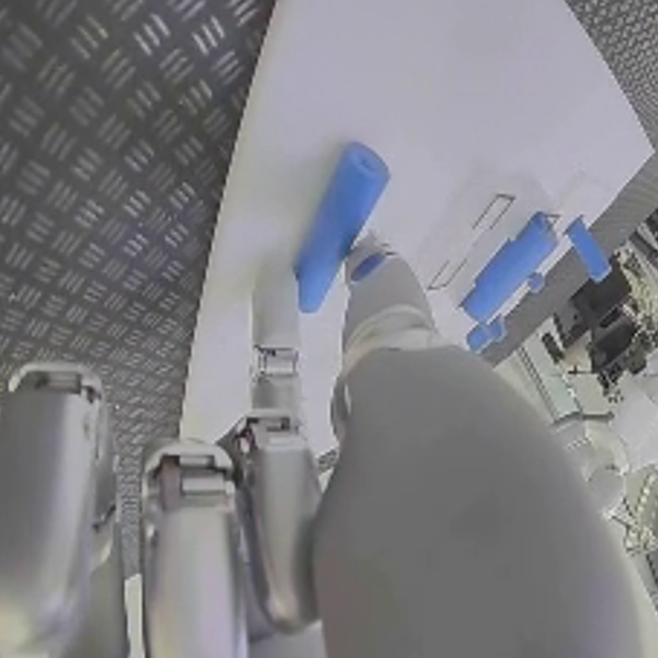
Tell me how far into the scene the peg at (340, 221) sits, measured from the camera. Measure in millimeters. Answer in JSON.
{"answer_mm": 113}

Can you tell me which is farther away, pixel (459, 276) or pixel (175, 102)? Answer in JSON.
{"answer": "pixel (459, 276)"}

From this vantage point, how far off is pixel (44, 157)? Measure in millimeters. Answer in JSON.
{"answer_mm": 69}

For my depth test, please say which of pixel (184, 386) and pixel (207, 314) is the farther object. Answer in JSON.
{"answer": "pixel (184, 386)"}

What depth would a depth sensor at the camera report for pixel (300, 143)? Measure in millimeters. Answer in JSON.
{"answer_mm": 103}

